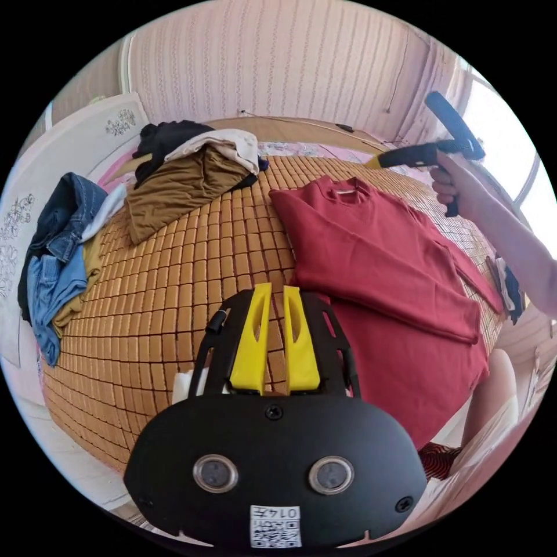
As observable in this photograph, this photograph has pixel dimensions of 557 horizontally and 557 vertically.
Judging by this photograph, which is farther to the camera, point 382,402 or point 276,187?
point 276,187

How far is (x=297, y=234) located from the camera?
262mm

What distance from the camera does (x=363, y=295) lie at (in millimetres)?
226

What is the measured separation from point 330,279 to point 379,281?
0.318 ft

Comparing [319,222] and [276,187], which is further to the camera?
[276,187]

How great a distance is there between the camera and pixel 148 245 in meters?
0.26

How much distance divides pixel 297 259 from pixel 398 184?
627 millimetres

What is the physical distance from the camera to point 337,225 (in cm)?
28.7

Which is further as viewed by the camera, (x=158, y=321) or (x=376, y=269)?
(x=376, y=269)

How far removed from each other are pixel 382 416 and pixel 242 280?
22.6 centimetres

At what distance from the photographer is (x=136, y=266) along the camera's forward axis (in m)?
0.24

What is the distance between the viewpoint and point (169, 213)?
0.920ft

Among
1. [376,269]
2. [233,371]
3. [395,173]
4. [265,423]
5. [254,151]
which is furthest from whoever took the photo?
[395,173]

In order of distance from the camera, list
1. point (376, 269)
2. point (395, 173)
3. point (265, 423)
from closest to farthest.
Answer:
point (265, 423), point (376, 269), point (395, 173)

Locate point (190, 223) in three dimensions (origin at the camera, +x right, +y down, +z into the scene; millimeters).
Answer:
(-182, -124, 287)

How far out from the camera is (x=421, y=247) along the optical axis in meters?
0.31

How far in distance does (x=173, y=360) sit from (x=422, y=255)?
0.53m

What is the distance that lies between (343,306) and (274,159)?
0.52 metres

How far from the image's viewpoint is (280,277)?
247mm

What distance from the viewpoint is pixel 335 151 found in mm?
551

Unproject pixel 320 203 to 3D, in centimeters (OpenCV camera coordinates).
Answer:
(8.5, -17.0, 31.3)

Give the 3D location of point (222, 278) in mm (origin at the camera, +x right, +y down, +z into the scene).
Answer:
(-88, -9, 241)

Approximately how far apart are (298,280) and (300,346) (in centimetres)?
15.8
